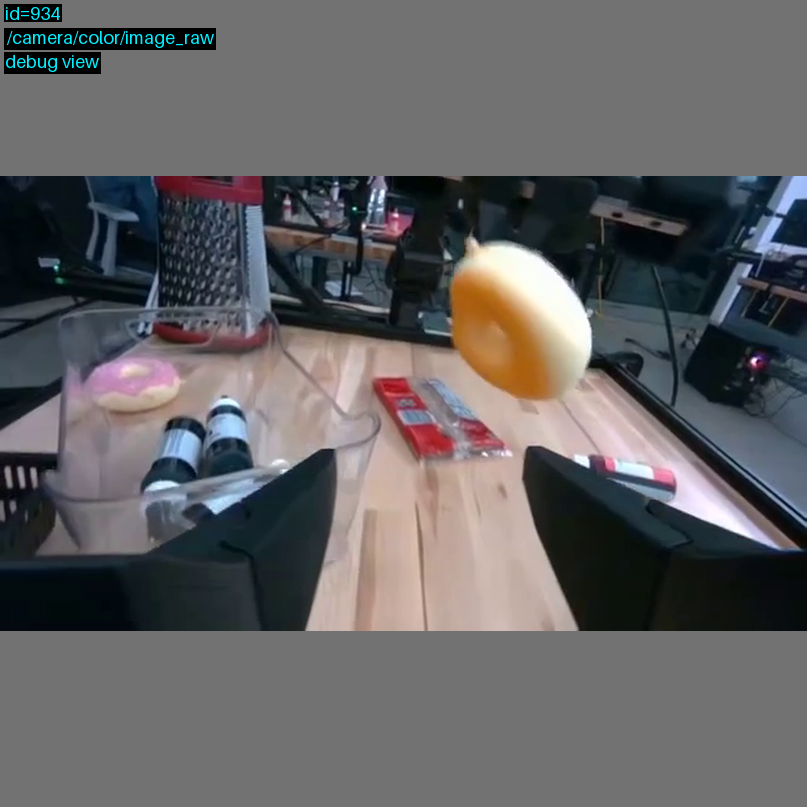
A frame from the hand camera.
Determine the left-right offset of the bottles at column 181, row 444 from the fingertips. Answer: left by 182 mm
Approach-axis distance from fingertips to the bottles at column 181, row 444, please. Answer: 186 mm
